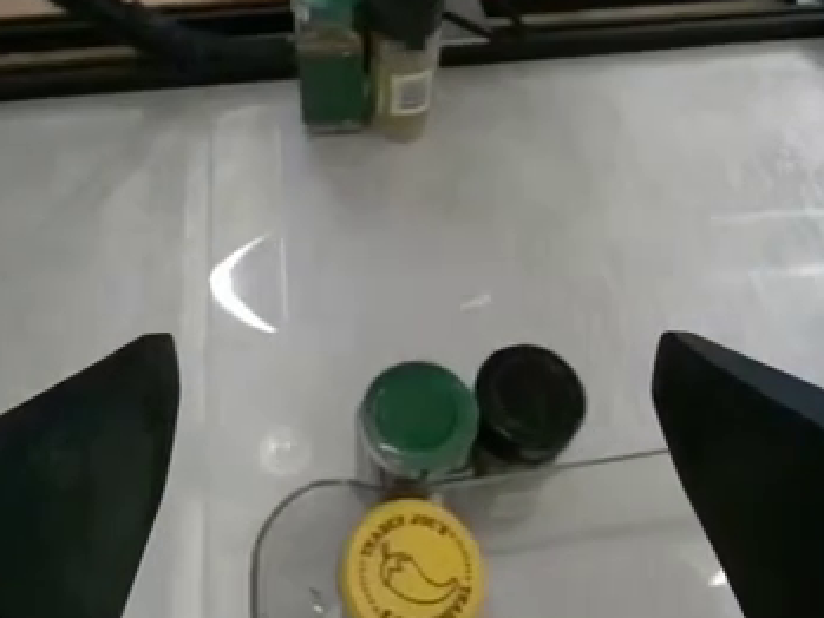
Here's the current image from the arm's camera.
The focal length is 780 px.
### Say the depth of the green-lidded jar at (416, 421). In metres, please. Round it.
0.29 metres

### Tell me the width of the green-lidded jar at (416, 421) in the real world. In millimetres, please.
45 millimetres

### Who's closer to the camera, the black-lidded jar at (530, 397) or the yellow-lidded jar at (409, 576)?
the yellow-lidded jar

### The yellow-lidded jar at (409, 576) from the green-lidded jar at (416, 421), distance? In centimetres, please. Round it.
6 centimetres

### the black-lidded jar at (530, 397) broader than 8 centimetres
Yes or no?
no

